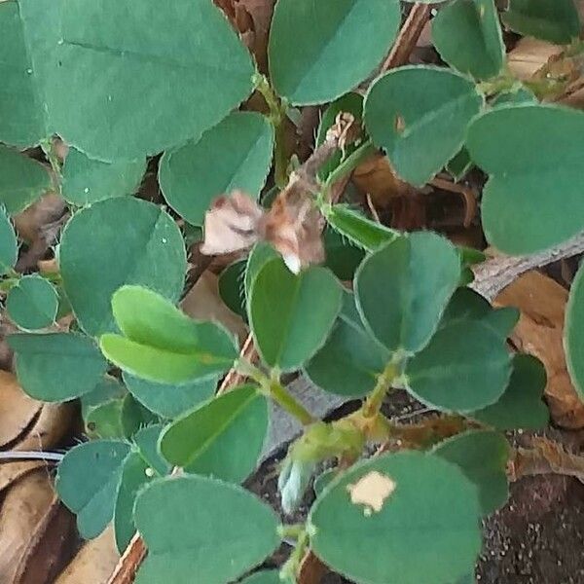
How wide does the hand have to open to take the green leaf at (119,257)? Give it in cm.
about 1.2 centimetres

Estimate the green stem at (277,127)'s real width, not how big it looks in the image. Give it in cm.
about 0.1 centimetres

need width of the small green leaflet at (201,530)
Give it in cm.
about 1.1 centimetres

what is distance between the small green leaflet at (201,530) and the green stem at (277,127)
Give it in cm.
about 3.9 centimetres

